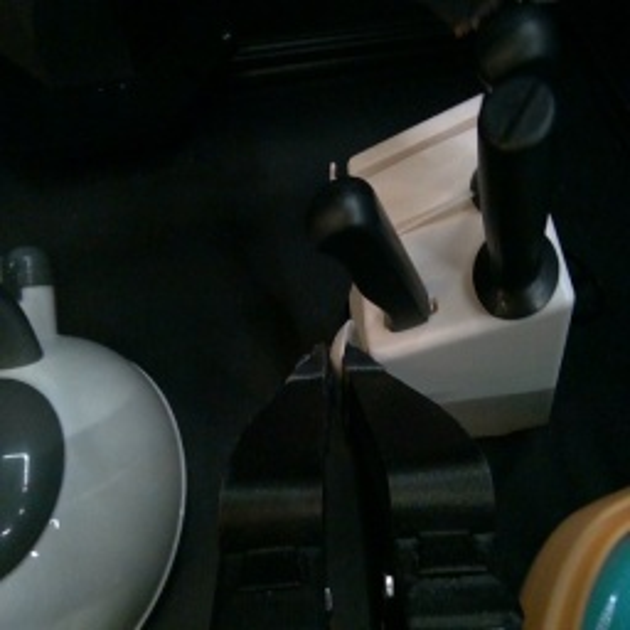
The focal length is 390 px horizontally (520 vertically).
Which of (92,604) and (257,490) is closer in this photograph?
(257,490)

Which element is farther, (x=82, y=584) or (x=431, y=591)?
(x=82, y=584)

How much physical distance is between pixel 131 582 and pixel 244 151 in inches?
8.60

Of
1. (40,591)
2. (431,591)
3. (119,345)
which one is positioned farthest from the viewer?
(119,345)

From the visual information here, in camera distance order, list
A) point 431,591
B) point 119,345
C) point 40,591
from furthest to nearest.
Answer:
1. point 119,345
2. point 40,591
3. point 431,591

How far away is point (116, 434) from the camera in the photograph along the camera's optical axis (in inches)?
6.52

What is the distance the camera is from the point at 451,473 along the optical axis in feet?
0.239

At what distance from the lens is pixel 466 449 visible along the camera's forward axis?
79mm

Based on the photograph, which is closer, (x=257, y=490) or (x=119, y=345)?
(x=257, y=490)

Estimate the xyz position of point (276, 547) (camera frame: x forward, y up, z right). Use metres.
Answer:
(0.071, -0.032, -0.007)

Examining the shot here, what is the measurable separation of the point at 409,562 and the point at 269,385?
0.508 ft

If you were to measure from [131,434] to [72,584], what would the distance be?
0.046 metres

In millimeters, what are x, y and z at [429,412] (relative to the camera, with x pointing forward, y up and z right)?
(91, -17, 27)

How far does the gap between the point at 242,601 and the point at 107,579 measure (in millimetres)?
118

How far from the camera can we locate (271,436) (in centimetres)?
8.6

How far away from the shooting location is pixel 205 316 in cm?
23.6

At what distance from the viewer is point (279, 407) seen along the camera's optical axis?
9.8 cm

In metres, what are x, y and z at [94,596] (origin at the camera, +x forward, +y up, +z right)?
(0.149, -0.082, -0.086)

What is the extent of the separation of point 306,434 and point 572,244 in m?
0.237

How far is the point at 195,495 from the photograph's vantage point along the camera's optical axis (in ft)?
0.649

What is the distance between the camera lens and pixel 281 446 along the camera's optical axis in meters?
0.082

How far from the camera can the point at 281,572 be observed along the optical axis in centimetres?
7.0
